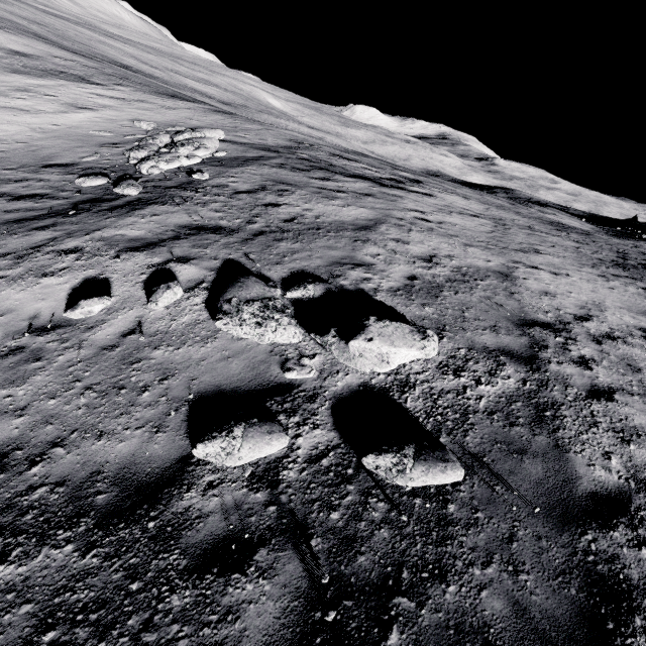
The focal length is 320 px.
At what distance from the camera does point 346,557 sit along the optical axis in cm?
315

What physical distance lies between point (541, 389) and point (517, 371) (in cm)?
41

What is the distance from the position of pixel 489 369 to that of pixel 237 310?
14.3 feet

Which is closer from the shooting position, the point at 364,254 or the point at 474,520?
the point at 474,520

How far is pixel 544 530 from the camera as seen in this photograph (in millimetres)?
3383

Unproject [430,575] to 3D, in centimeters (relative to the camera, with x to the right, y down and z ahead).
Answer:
(101, 238, 304)

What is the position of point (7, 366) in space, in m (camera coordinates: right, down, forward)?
(-5.04, 0.70, 5.16)

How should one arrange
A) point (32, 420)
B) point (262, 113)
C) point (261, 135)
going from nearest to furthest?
point (32, 420) < point (261, 135) < point (262, 113)

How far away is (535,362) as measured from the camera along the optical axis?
18.5 ft

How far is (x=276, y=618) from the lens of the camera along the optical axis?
9.12 ft

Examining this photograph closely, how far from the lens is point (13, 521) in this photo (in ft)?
11.2

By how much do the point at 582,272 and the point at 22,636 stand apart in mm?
15543

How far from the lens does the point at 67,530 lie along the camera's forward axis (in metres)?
3.34

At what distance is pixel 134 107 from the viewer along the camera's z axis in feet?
63.0

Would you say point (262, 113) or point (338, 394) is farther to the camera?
point (262, 113)

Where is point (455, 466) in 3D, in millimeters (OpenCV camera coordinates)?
(1523, 1650, 3705)

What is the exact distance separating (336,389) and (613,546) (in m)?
3.38

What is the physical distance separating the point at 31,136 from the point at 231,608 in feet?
63.3

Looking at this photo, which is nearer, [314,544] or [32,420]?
[314,544]

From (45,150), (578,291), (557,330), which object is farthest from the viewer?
(45,150)

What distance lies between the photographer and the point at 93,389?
476 cm

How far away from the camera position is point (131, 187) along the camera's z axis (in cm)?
946

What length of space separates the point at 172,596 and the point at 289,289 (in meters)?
4.71
